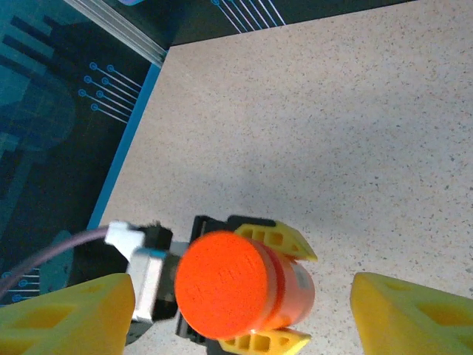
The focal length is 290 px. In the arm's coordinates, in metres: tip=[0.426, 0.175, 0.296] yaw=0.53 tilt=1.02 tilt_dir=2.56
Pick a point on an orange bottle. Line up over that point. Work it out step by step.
Orange bottle: pixel (239, 288)
Spot straight below the gripper: (398, 298)
Error right in the image ≈ -0.026 m
Error up in the image ≈ 0.003 m
Image right, in the arm's axes = (cos(yaw), sin(yaw)) = (cos(0.53), sin(0.53)) = (0.863, 0.506)
Image up, in the arm's axes = (-sin(yaw), cos(yaw)) = (-0.506, 0.863)
Move = error right × image right + error up × image up = -0.026 × (0.863, 0.506) + 0.003 × (-0.506, 0.863) = (-0.024, -0.011) m
Goal = tip + move = (0.426, 0.175) + (-0.024, -0.011) = (0.402, 0.164) m
Distance to move = √((-0.024)² + (-0.011)²) = 0.026 m
Already lined up (within 0.02 m)? 0.026 ≥ 0.02, so no
